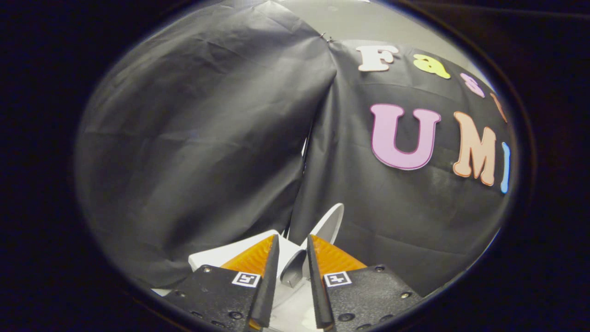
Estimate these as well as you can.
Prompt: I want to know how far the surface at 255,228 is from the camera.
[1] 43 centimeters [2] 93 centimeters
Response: [1]

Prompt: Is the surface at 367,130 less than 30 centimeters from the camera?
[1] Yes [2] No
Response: [2]

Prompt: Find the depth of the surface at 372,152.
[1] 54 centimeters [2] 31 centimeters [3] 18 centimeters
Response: [1]

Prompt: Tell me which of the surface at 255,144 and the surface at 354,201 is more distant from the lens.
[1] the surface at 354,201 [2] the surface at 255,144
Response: [1]

